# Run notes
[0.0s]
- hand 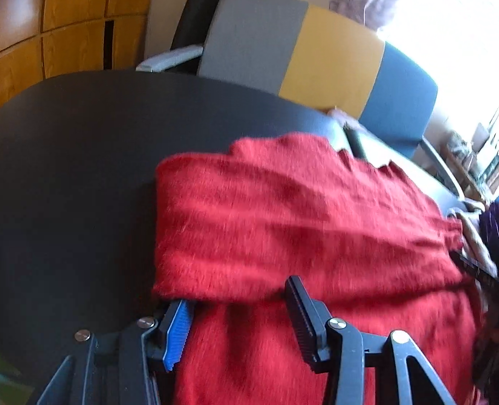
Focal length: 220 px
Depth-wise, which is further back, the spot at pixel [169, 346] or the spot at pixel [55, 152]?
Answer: The spot at pixel [55, 152], I'd say.
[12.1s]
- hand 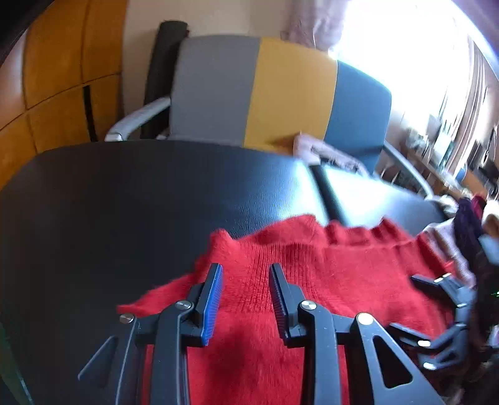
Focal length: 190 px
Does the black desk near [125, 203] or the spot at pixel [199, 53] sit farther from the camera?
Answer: It would be the spot at pixel [199, 53].
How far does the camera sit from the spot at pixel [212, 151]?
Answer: Roughly 0.371 m from the viewpoint.
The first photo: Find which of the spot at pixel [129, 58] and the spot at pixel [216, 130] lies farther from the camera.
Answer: The spot at pixel [129, 58], I'd say.
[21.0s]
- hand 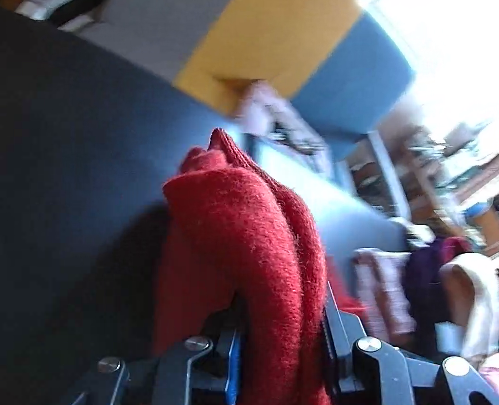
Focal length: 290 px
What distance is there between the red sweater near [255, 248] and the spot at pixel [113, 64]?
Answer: roughly 0.458 m
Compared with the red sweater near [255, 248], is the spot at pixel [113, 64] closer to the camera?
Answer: no
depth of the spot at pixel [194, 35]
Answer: Around 0.848 m.
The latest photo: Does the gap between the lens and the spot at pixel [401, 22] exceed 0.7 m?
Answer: yes
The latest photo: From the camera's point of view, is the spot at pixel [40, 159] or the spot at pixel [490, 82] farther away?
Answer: I think the spot at pixel [490, 82].
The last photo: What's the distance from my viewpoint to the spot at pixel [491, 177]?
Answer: Depth: 1.277 m.
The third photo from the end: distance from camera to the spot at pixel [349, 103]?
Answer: Its depth is about 0.868 m.
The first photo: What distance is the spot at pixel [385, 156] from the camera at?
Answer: Looks like 0.400 m.
